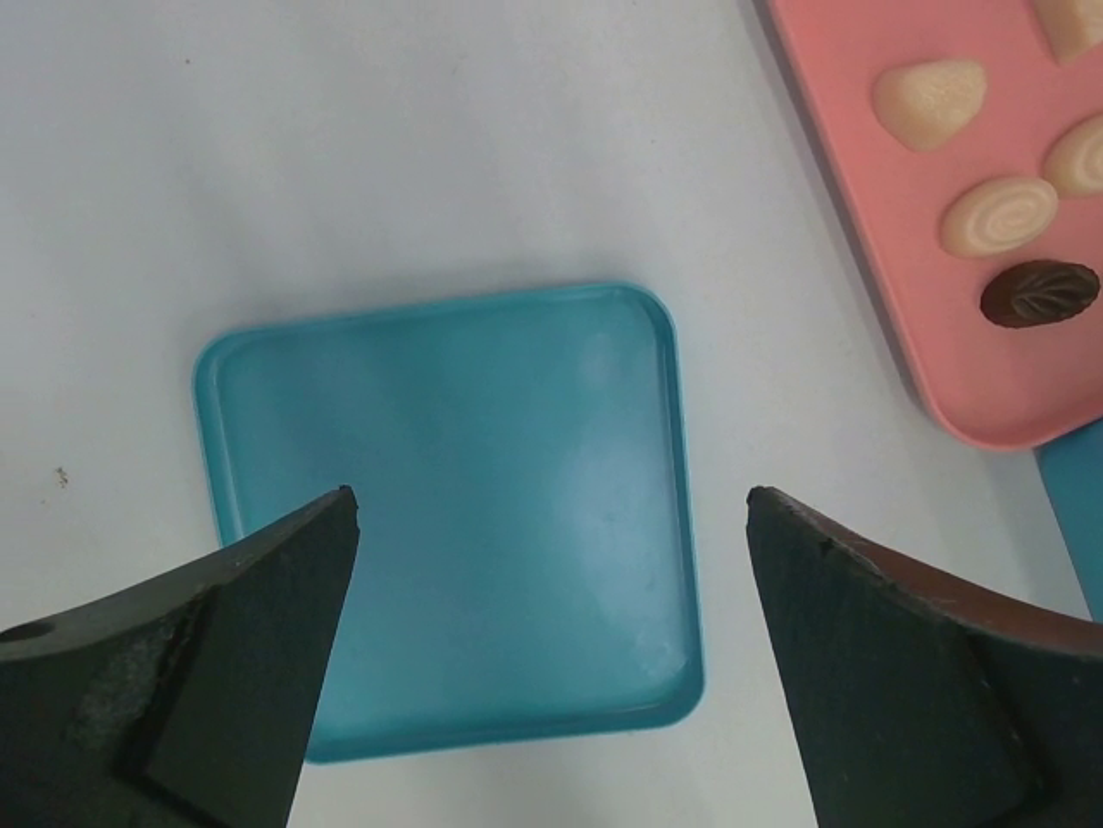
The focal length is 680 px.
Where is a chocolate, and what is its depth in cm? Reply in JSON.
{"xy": [1031, 294], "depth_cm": 24.1}
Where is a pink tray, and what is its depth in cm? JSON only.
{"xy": [1005, 388], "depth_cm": 26.1}
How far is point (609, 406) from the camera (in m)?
0.267
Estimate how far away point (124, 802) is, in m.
0.072
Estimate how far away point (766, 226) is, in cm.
25.3
